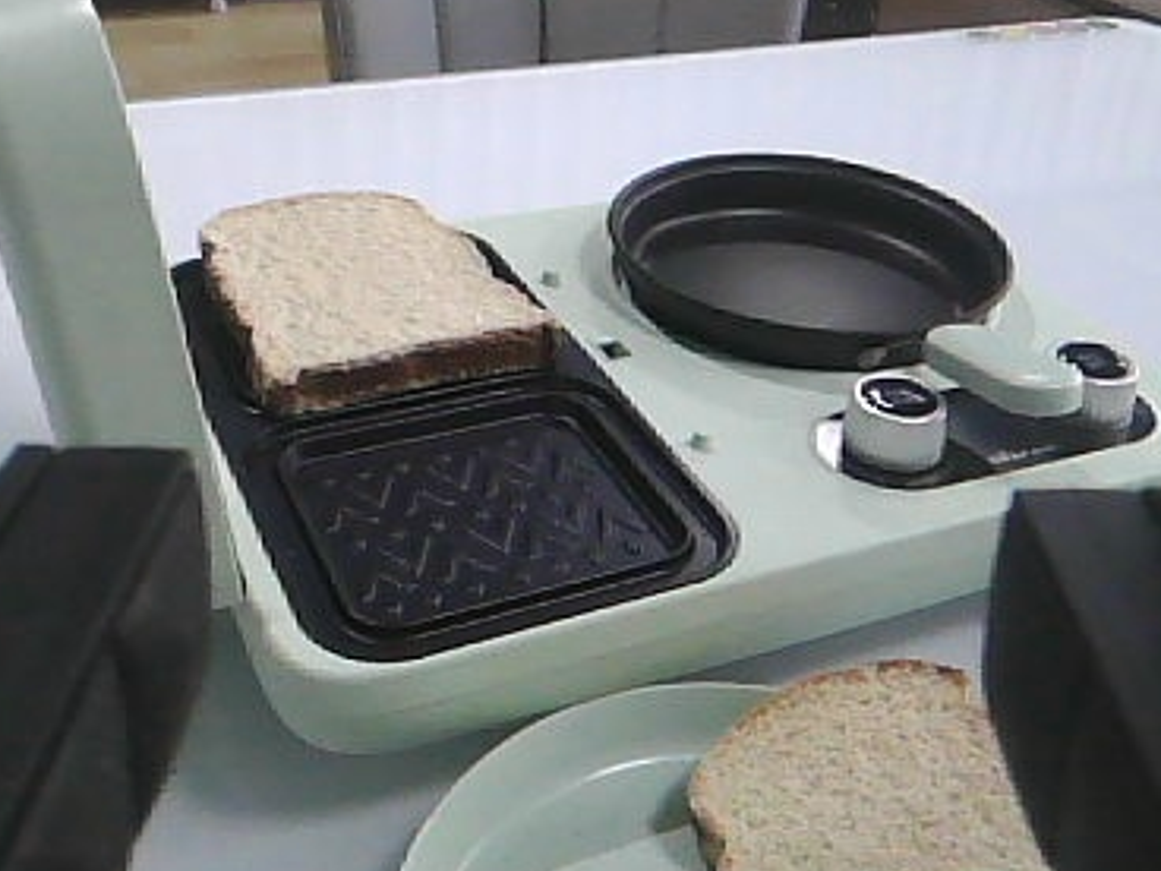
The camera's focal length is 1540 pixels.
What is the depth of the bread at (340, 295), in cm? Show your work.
Actual size ≈ 10.0 cm
Opposite edges: (228, 318), (487, 266)
Size in the image = √((487 - 228)² + (318 - 266)²) = 264 px
Depth = focal length · actual size / size in the image = 1540 · 10.0 / 264 = 58.3 cm
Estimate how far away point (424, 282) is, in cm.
58.1
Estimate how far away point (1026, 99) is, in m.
1.034
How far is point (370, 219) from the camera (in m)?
0.628
